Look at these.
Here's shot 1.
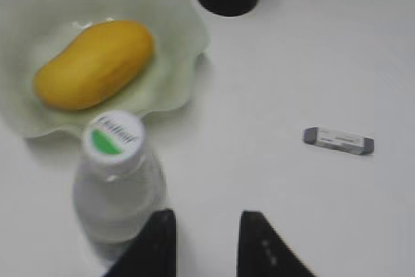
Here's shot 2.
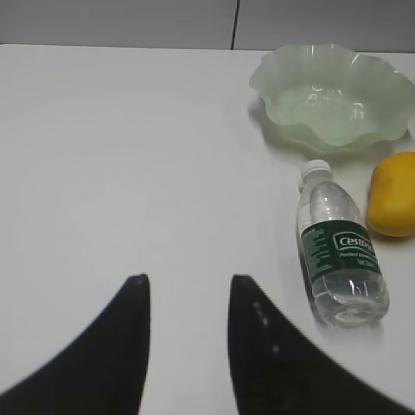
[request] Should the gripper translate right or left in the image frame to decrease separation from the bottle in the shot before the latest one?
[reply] left
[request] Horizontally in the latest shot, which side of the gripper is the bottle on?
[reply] right
